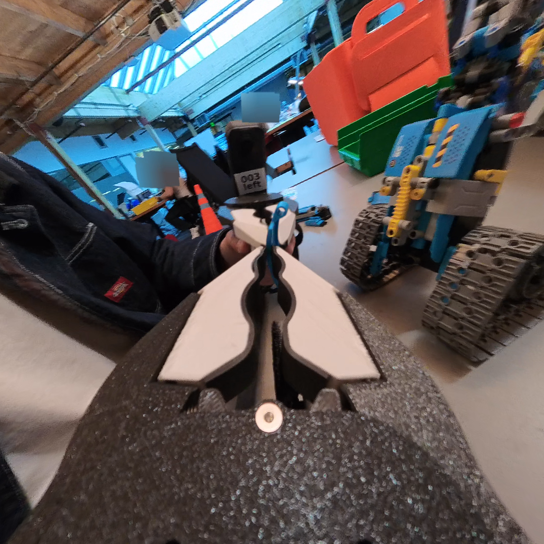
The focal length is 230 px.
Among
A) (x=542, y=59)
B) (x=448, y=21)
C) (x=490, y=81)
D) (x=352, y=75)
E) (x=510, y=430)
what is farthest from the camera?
(x=448, y=21)

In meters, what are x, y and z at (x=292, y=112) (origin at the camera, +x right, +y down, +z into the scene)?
(0.270, -2.059, 2.954)

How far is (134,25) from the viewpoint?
3.786 m

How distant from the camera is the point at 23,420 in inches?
8.64

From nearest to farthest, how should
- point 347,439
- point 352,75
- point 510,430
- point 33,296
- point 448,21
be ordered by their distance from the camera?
point 347,439
point 510,430
point 33,296
point 352,75
point 448,21

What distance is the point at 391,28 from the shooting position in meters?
0.562

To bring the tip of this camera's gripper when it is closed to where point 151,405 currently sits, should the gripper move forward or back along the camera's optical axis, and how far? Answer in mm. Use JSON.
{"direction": "back", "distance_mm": 95}

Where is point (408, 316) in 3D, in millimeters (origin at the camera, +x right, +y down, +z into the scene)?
(137, 45, 228)

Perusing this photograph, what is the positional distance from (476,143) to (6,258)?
42.9 cm

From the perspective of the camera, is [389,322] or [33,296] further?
[33,296]

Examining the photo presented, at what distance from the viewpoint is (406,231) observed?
19.4 cm

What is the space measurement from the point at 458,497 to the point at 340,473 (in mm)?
20

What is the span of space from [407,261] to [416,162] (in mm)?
81

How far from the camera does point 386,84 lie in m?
0.622

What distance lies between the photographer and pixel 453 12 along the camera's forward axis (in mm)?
1033

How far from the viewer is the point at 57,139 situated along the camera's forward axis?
4.941 m

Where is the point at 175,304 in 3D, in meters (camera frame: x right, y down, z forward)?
(-0.186, 0.062, 0.441)

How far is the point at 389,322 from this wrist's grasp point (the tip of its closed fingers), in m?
0.160

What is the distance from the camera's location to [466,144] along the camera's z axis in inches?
5.80

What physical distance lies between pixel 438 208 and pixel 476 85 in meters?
0.093

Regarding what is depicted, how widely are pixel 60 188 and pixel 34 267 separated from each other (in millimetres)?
154

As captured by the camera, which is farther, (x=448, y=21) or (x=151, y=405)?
(x=448, y=21)

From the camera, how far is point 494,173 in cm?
15.6

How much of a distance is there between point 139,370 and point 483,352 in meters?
0.231

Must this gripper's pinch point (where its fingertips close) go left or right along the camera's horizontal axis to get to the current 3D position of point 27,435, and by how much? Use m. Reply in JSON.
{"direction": "left", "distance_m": 0.236}

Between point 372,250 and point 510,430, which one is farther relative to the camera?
point 372,250

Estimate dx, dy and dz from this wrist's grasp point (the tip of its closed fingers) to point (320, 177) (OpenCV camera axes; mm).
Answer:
(156, -286, 576)
